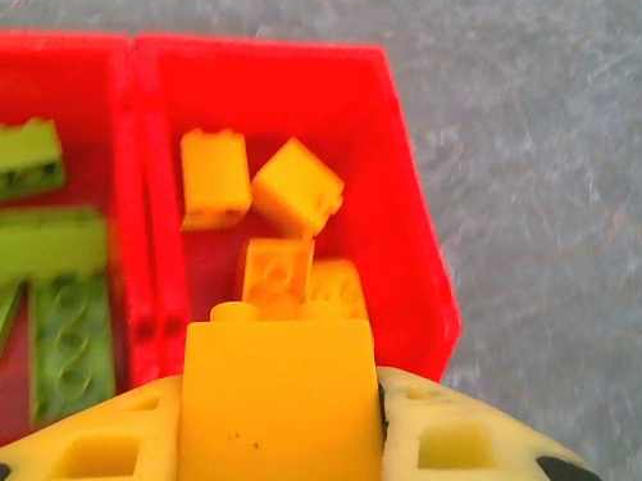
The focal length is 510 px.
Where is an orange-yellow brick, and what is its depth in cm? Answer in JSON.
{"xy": [279, 420], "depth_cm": 7.7}
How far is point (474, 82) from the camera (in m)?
0.367
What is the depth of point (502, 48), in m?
0.389
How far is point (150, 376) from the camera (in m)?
0.168
